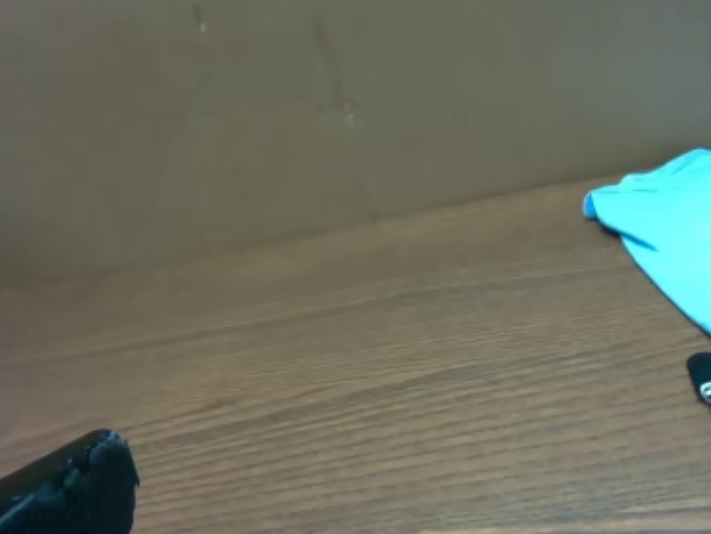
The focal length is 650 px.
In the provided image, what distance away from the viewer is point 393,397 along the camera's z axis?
15.78 inches

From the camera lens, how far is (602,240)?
484mm

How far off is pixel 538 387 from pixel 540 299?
9.1 cm

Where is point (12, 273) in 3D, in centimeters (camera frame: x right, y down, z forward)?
(-37.3, 0.6, 76.0)

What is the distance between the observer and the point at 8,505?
76 mm

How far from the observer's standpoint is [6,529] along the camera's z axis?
0.246 feet

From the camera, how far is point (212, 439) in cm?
42.2

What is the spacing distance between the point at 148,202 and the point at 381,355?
1.146 ft

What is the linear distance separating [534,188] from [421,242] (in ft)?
0.422

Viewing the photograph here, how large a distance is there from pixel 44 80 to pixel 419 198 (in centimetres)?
36.2

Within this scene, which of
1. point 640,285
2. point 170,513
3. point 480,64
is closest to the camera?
point 170,513

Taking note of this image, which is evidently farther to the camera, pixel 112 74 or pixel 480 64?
pixel 112 74

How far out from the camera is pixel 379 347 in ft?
1.484

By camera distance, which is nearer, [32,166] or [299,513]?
[299,513]

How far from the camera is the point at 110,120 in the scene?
63.4 cm

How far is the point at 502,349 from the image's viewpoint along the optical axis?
408 mm

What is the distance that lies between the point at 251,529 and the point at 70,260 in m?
0.486

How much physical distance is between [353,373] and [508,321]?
109mm

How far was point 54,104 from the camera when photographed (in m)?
0.632

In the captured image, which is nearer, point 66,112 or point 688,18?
point 688,18

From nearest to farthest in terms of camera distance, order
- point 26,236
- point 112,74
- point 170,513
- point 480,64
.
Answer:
point 170,513, point 480,64, point 112,74, point 26,236

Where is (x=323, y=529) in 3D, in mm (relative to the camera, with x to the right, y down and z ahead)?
(-14, 129, 331)

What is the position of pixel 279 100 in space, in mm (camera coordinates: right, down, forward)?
(-67, -153, 597)
